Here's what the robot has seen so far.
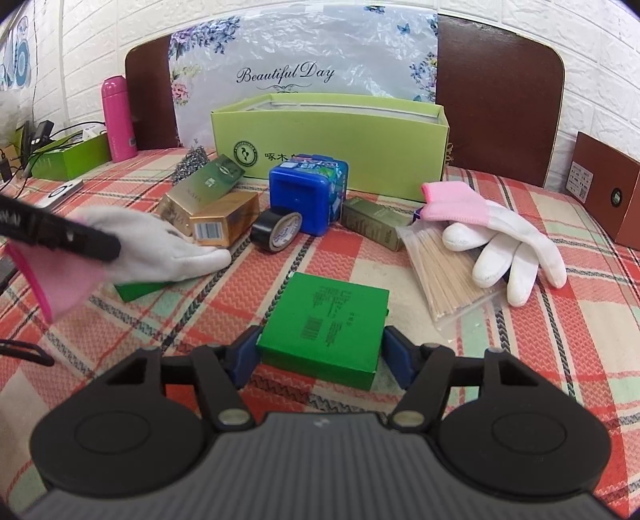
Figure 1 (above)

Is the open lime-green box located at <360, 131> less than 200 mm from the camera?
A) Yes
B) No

B) No

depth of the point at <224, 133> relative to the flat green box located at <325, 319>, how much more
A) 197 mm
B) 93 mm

A) 197 mm

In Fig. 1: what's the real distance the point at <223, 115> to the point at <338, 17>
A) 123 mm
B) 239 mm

B) 239 mm

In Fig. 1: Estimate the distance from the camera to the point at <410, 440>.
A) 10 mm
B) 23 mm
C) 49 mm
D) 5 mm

C) 49 mm

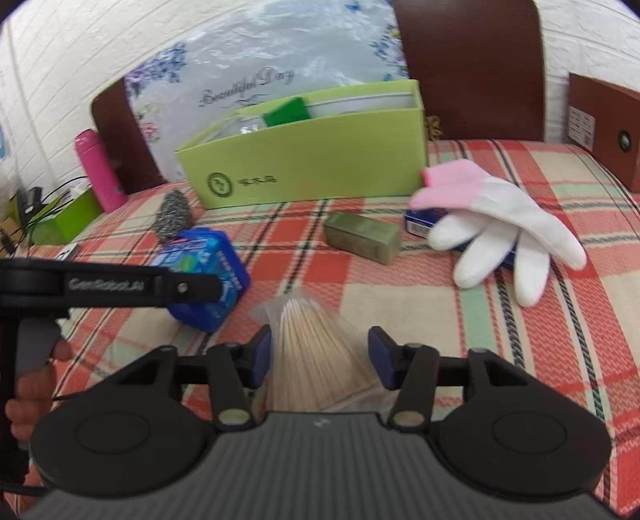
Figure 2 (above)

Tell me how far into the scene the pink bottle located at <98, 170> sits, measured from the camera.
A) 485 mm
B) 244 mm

A) 485 mm

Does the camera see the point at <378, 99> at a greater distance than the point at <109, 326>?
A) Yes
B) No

A) Yes

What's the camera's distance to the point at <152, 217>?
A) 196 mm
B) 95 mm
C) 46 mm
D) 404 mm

D) 404 mm

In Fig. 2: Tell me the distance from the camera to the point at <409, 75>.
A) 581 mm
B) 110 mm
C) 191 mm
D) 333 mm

D) 333 mm

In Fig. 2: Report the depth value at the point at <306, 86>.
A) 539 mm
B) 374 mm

B) 374 mm

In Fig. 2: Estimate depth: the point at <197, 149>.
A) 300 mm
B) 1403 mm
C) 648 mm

A) 300 mm

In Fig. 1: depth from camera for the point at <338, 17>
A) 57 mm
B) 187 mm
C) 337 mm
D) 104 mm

C) 337 mm

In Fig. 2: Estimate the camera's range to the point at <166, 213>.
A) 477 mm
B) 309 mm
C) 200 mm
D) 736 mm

B) 309 mm

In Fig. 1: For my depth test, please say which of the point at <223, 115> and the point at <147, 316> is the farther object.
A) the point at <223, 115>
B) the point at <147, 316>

A) the point at <223, 115>

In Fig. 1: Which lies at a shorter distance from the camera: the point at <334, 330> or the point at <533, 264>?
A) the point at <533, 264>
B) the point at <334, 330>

B) the point at <334, 330>

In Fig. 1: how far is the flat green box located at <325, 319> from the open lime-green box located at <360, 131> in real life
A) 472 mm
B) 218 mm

B) 218 mm

